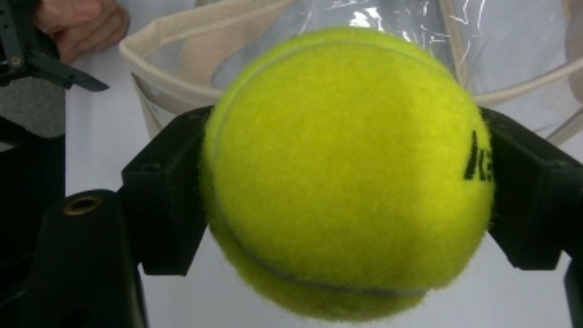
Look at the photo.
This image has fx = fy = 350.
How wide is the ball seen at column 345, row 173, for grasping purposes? 67 mm
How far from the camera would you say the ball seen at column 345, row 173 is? 68 mm
